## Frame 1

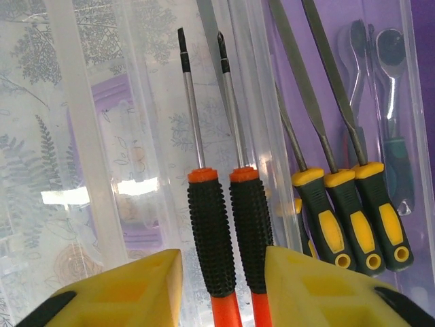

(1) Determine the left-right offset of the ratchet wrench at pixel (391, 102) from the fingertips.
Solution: The arm's lateral step to align the jaws with the ratchet wrench at pixel (391, 102) is 13.9 cm to the right.
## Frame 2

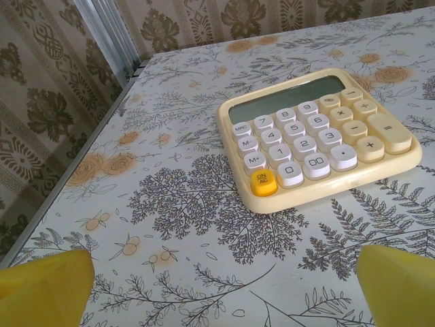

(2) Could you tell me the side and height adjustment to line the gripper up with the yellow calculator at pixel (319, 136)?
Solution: To center the yellow calculator at pixel (319, 136) on the tool axis, the gripper moves 7.0 cm to the right and 0.6 cm up.
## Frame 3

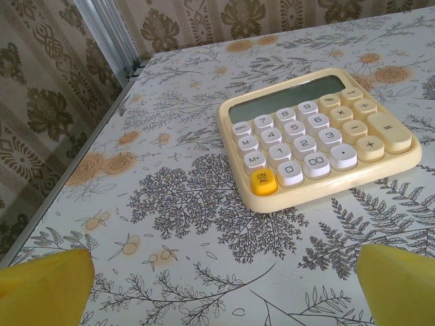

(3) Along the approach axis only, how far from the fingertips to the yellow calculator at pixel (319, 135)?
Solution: The forward offset of the yellow calculator at pixel (319, 135) from the gripper's fingertips along the gripper's pointing direction is 11.1 cm.
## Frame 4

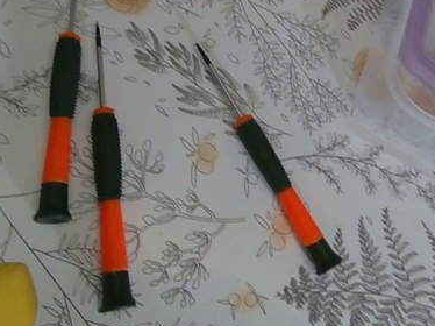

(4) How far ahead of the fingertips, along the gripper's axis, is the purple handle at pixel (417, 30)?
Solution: Moving straight along its axis, the tool tip reaches the level of the purple handle at pixel (417, 30) after 26.6 cm.
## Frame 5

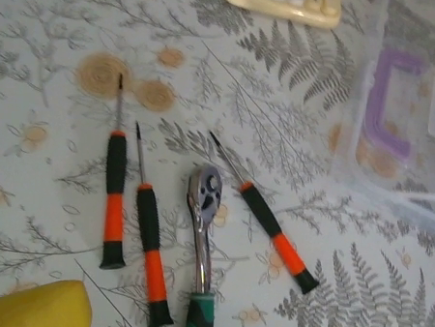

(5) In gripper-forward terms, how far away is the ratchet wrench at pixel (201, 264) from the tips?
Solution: For the fingertips to be even with the ratchet wrench at pixel (201, 264), the arm must advance 13.3 cm.
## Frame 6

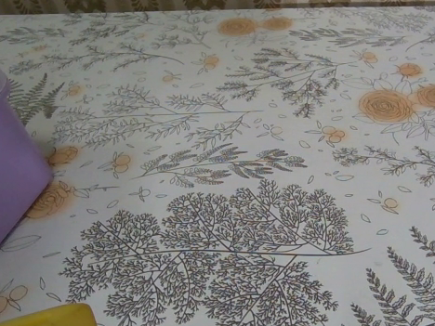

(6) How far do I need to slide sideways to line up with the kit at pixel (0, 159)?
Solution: Laterally, the kit at pixel (0, 159) lies away from the gripper tips by 14.4 cm to the left.
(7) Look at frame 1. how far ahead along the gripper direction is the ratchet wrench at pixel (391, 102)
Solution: The fingertips would draw level with the ratchet wrench at pixel (391, 102) after a forward move of 14.8 cm.
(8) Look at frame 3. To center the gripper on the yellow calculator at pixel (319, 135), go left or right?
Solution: Horizontally, the yellow calculator at pixel (319, 135) is offset from the gripper to the right.
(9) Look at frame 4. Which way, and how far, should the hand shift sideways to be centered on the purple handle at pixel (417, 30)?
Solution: The horizontal offset in the image from the tool tip to the purple handle at pixel (417, 30) is 12.3 cm to the right.
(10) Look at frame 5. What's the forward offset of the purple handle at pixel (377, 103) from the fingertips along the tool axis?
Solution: The gripper's remaining advance to be level with the purple handle at pixel (377, 103) is 29.6 cm.
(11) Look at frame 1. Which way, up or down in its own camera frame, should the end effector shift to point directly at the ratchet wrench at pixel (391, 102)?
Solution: Aiming the end effector at the ratchet wrench at pixel (391, 102) requires, in the camera image, a move up.
